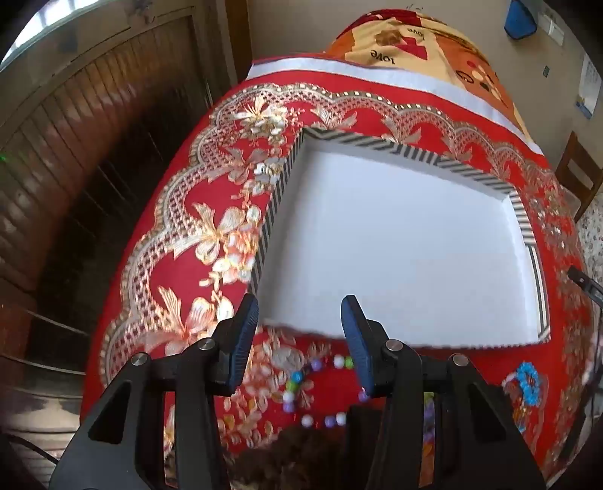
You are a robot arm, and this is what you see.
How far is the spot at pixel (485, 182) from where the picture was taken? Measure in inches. 9.5 inches
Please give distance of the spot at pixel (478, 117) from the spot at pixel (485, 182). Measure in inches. 7.5 inches
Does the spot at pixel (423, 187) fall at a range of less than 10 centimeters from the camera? no
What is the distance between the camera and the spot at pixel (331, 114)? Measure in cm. 31.0 centimeters
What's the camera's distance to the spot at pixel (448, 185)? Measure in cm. 26.0 centimeters
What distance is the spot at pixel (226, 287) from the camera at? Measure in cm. 20.2 centimeters
